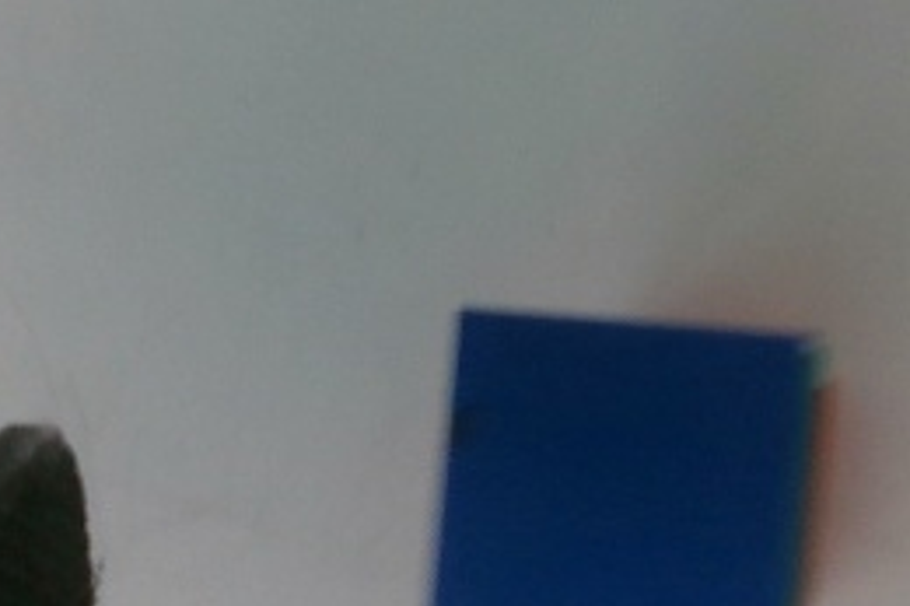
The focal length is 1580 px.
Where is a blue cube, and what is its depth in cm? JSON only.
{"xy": [628, 450], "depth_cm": 21.7}
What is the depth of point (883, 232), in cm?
34.6
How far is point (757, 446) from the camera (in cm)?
21.6
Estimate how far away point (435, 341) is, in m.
0.359
